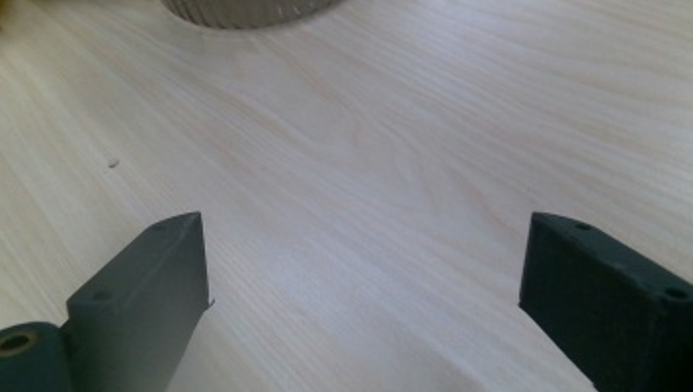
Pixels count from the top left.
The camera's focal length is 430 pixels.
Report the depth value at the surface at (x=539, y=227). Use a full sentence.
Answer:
The z-distance from the camera to the surface at (x=539, y=227) is 0.096 m.
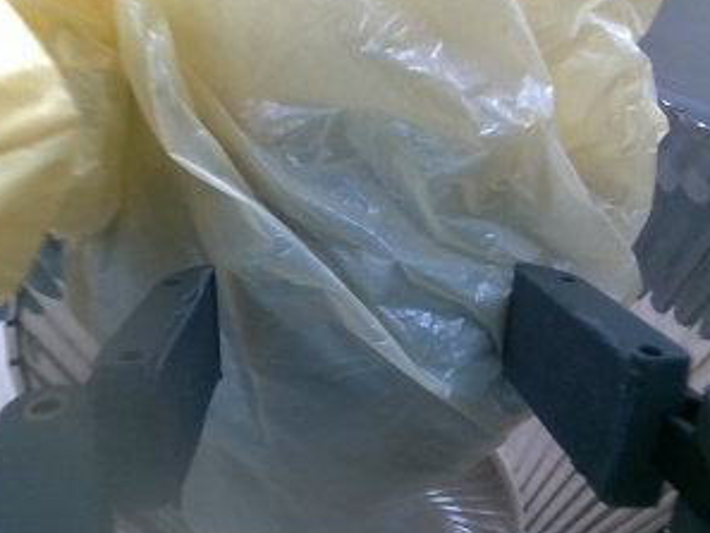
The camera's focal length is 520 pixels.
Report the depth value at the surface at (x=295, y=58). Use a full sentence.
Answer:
The z-distance from the camera to the surface at (x=295, y=58) is 0.099 m.
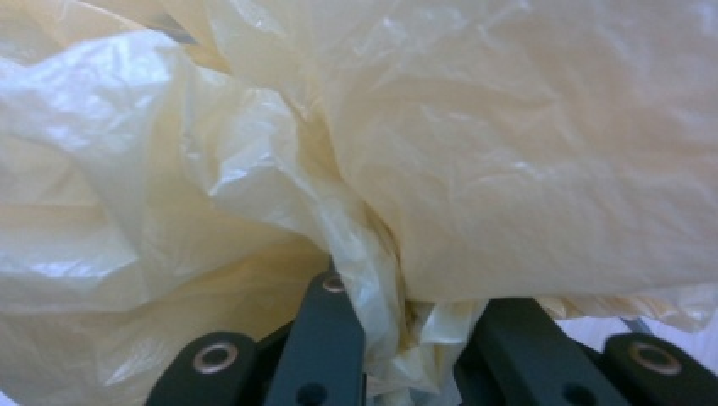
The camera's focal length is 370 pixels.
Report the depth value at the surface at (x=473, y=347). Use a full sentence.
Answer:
The z-distance from the camera to the surface at (x=473, y=347) is 0.072 m.
